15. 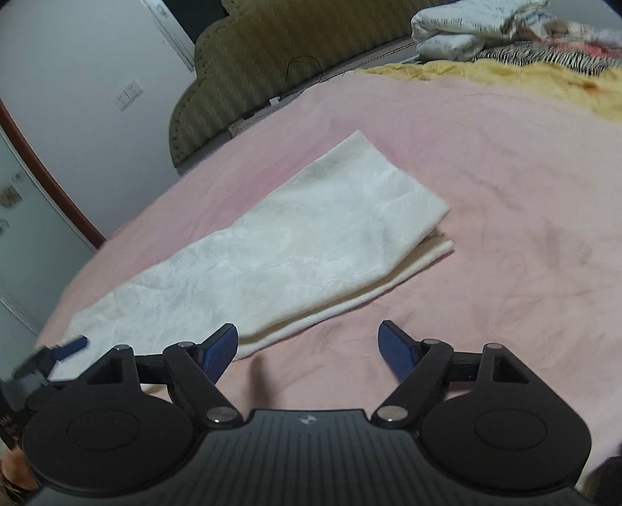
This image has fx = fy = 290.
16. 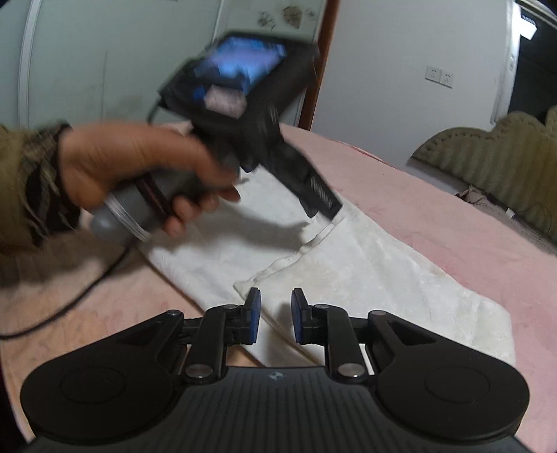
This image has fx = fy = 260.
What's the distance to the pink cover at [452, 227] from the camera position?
44.5cm.
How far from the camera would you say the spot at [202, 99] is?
The depth is 15.4cm.
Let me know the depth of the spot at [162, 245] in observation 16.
I'd say 21.5cm.
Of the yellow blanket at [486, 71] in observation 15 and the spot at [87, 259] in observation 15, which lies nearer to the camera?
The yellow blanket at [486, 71] in observation 15 sits closer.
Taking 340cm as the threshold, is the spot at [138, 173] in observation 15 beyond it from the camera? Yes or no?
No
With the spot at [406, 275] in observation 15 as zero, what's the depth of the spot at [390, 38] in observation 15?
By about 98.7cm.
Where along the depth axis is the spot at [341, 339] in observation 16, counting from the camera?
Approximately 7.4cm.
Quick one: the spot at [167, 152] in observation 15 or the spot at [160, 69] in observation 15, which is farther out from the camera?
The spot at [167, 152] in observation 15 is the farther one.
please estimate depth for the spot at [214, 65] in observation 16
About 15.9cm from the camera.
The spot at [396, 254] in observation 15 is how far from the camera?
It's 16.3cm away.
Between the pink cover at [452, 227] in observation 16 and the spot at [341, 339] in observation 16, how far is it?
Looks like 50.3cm.
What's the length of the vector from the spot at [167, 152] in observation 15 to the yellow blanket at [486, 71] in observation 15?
That's roughly 158.2cm.
